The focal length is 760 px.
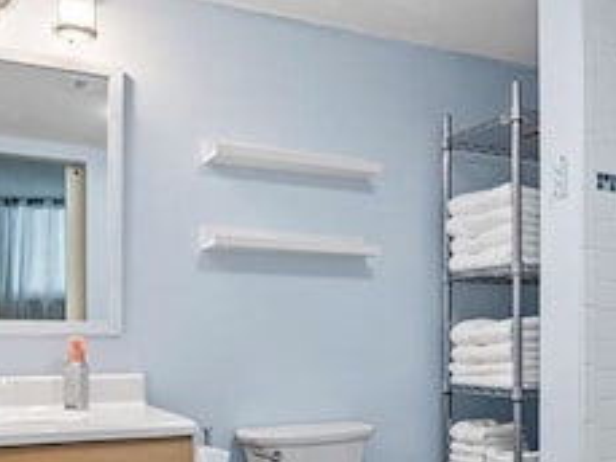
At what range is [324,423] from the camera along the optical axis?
243 cm

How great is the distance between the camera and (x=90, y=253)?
226 centimetres

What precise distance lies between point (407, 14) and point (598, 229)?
97cm

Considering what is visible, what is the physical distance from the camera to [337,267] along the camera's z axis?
2567 millimetres

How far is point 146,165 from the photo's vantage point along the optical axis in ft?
7.77

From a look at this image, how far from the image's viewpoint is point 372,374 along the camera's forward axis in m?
2.55

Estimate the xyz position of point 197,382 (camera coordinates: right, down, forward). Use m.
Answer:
(-0.33, 0.48, 2.32)

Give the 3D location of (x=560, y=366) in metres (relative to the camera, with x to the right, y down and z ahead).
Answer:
(0.75, 0.40, 2.14)

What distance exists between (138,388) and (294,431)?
1.59ft

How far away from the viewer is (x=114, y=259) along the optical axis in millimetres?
2261

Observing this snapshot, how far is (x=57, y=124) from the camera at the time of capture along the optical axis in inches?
90.6

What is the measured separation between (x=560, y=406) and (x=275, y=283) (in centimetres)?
97

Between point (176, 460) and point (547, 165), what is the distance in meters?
1.38

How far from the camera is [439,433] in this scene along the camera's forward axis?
263cm

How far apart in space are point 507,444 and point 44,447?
1.45 m

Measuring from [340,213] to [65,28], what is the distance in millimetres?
976

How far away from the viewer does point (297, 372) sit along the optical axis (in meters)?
2.44

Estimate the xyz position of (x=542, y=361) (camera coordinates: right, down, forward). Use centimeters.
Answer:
(71, 40, 221)
